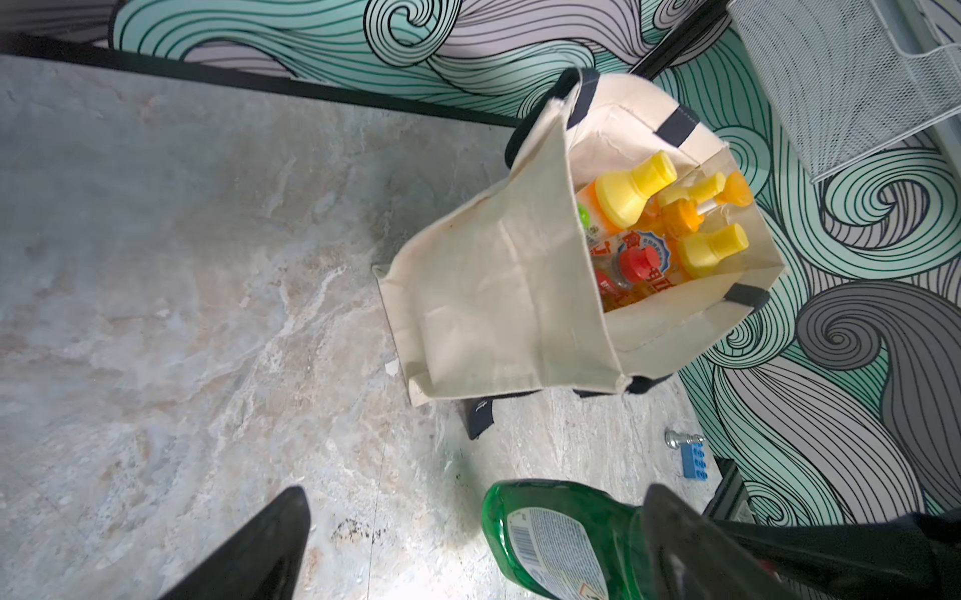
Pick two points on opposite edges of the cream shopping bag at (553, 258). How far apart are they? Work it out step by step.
True span ~ 16.5 cm
Edges: (484, 191), (670, 372)
Span in pixels = sqrt((670 - 484)**2 + (372 - 191)**2) = 260 px
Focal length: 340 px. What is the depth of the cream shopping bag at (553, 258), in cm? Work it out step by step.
Depth = focal length * true span / span in pixels = 340 * 16.5 / 260 = 21.6 cm
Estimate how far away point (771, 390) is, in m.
0.623
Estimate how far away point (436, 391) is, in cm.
30.9
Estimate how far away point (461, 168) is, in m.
0.503
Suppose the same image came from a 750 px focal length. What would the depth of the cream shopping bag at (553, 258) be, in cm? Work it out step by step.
Depth = focal length * true span / span in pixels = 750 * 16.5 / 260 = 47.6 cm
